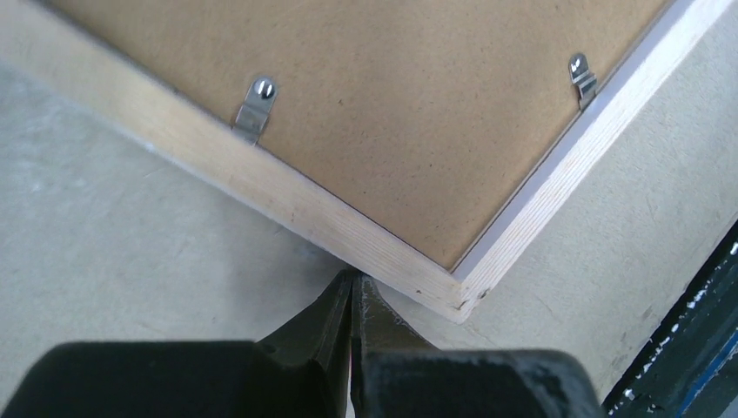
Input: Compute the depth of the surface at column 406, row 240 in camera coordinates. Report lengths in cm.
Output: approximately 15.2 cm
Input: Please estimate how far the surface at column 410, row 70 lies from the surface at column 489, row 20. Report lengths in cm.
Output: approximately 3.3 cm
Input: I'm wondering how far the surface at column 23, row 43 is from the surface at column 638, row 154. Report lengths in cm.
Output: approximately 22.5 cm
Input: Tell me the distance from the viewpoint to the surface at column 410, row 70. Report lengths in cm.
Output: approximately 12.6 cm
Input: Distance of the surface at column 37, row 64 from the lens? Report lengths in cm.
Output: approximately 9.5 cm
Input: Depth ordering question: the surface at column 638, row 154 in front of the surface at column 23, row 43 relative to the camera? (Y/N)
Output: N
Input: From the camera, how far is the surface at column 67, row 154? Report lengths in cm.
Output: approximately 10.8 cm
